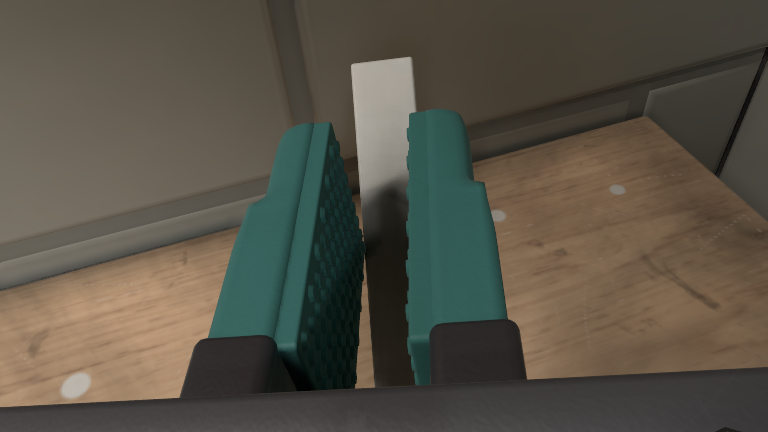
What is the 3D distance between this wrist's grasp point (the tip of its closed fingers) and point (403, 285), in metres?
0.03

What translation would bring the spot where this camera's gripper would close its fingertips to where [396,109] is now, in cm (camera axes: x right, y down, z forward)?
(0.3, -1.9, 1.3)

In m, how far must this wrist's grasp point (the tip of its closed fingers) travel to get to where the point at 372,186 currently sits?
0.01

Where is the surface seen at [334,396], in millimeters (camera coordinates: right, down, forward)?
(-6, 20, 68)

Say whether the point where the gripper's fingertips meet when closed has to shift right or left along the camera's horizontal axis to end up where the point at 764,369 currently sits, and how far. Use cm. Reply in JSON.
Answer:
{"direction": "right", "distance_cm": 3.9}

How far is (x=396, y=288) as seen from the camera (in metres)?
0.14

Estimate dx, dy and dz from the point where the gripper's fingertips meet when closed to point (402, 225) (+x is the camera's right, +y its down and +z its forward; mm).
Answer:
(4, 8, 11)

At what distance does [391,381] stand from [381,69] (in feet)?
0.24

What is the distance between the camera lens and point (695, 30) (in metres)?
0.39

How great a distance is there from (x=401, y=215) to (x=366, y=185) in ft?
0.04

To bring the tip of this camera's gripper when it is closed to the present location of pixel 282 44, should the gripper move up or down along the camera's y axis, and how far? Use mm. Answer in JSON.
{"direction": "up", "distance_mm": 80}

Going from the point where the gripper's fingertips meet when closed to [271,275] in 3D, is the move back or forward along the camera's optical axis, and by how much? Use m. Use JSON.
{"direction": "back", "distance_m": 0.041}

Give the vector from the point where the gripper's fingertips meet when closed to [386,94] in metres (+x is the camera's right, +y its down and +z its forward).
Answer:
(0.000, -0.023, 0.014)

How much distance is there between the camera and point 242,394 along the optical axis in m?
0.07

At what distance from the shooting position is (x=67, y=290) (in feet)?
1.11

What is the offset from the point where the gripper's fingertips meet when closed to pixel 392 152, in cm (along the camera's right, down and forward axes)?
(0.2, -0.9, 1.3)

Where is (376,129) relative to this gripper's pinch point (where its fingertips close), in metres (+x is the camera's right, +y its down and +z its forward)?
(-0.002, -0.014, 0.014)

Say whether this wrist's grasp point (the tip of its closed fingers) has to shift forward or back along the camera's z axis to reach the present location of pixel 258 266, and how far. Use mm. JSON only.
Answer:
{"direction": "back", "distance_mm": 39}

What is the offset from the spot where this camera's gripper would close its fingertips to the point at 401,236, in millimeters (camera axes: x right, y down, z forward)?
(4, 11, 11)
